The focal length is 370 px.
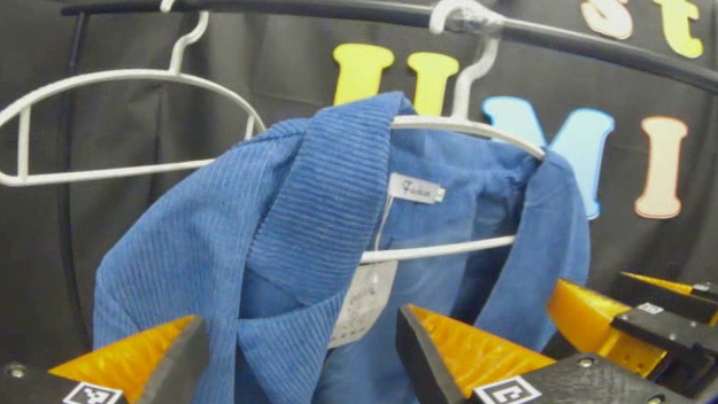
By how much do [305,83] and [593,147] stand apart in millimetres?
857

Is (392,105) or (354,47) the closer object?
(392,105)

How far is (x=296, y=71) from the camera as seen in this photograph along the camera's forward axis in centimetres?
102.4

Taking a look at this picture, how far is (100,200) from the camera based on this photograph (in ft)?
3.02

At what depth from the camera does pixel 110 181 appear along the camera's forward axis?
94.6 centimetres

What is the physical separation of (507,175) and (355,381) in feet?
1.04

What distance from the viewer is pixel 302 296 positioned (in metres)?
0.23

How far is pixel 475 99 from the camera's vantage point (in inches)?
36.29

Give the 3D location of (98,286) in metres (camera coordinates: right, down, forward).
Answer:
(-0.168, 0.076, 0.197)

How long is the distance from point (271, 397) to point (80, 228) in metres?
0.98

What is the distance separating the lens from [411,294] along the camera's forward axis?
36.0 cm

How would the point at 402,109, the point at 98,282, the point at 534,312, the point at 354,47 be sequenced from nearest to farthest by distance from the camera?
the point at 98,282
the point at 402,109
the point at 534,312
the point at 354,47

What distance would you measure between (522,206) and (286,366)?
0.910 feet

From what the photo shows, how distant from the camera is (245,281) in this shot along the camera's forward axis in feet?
0.76

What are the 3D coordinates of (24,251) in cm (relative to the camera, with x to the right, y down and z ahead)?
(-90.1, 23.0, 70.3)

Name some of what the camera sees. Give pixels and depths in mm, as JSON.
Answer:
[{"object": "blue jacket", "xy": [278, 261], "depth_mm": 223}]

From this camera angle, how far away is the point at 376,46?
3.210ft

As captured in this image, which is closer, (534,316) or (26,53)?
(534,316)
